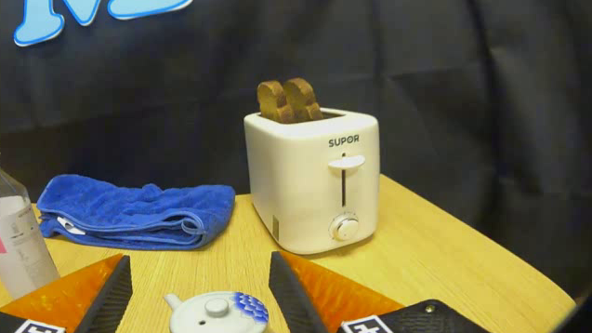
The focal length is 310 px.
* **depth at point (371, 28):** 0.518 m.
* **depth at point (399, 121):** 0.569 m.
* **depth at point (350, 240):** 0.343 m.
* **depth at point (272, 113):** 0.382 m.
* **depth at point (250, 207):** 0.488 m.
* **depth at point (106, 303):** 0.088 m.
